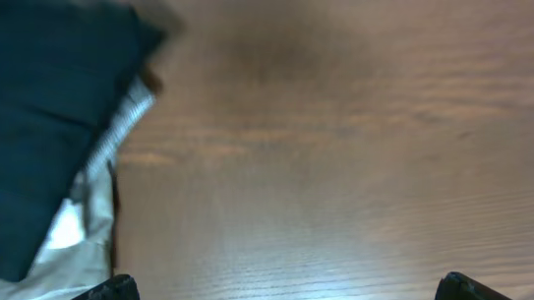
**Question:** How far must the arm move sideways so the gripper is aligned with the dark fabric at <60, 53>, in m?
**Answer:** It's 0.160 m to the left.

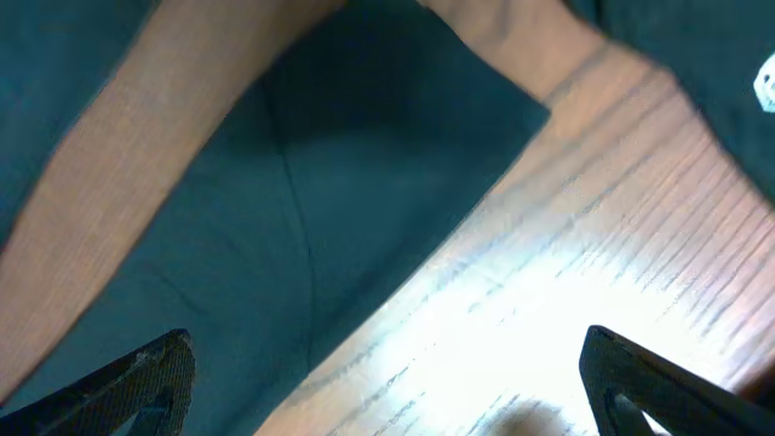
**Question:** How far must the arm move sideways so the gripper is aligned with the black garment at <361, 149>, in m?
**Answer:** It's 0.012 m to the left.

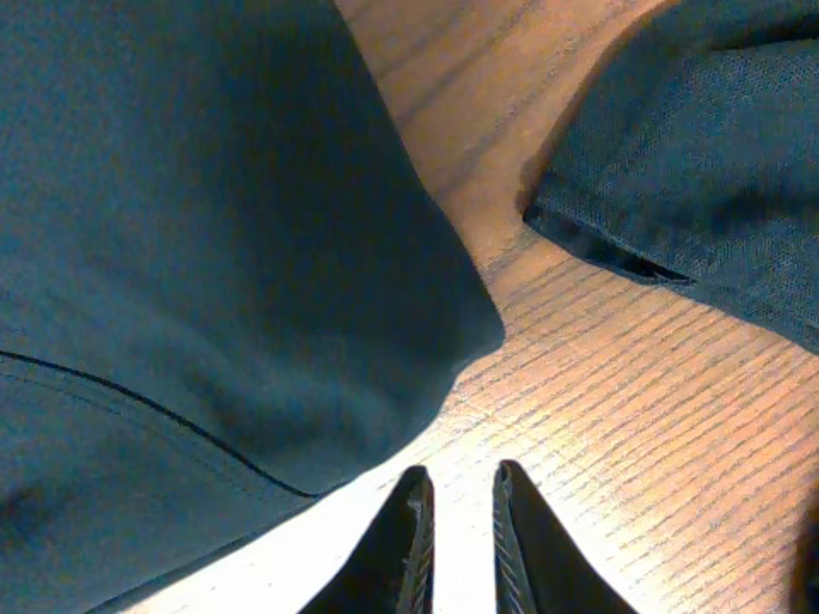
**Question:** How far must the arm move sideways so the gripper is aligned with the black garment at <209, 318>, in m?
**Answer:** It's 0.063 m to the left.

